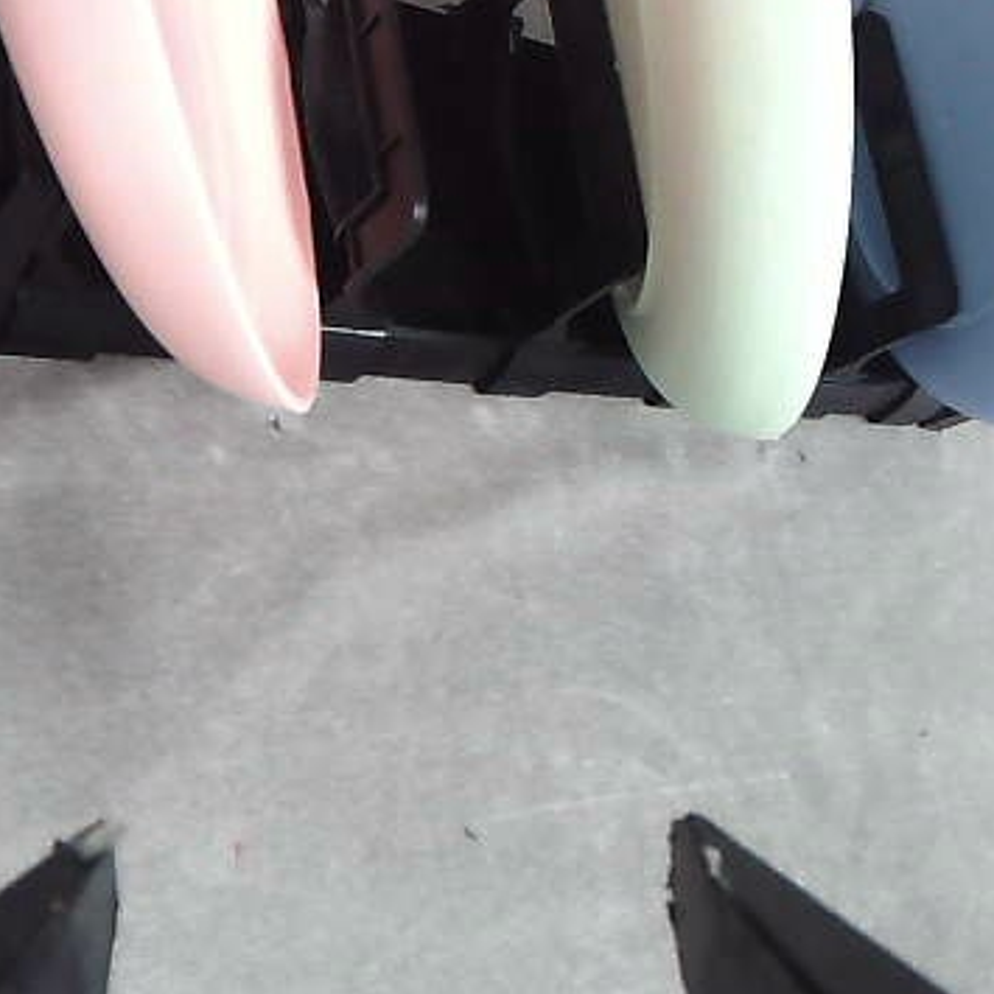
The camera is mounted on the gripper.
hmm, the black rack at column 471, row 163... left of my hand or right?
Easy: right.
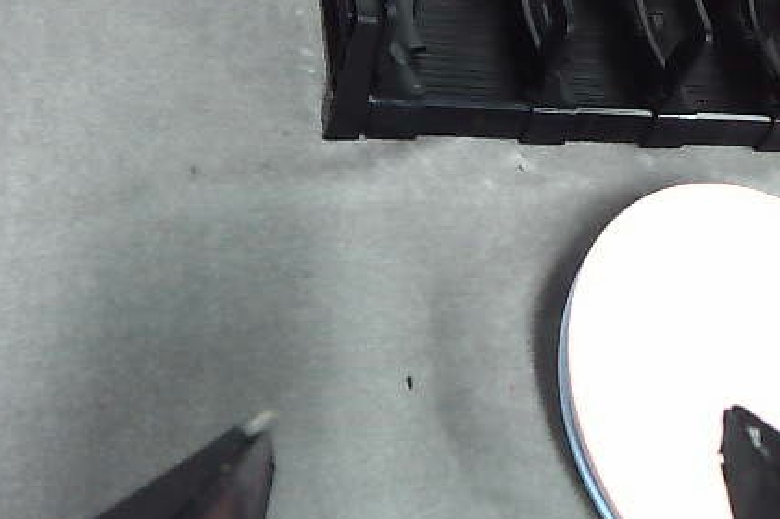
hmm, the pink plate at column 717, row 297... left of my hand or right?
Easy: right.
